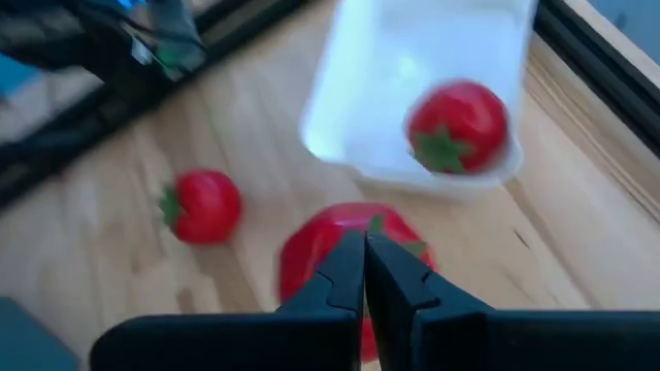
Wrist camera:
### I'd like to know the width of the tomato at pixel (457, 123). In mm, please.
The breadth of the tomato at pixel (457, 123) is about 62 mm.

